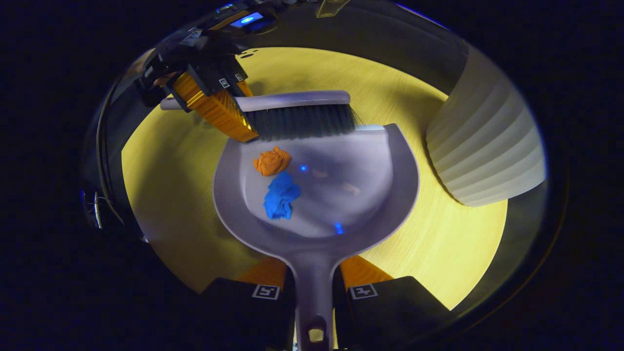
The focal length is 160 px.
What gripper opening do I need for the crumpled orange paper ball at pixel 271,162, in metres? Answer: Approximately 0.043m
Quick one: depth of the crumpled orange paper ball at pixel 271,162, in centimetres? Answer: Approximately 17.0cm
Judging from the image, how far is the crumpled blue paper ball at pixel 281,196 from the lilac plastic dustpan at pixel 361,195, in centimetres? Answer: Approximately 8.5cm
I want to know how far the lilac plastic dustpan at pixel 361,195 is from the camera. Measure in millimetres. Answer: Approximately 158mm
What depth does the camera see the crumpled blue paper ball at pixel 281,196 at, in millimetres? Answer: Approximately 161mm
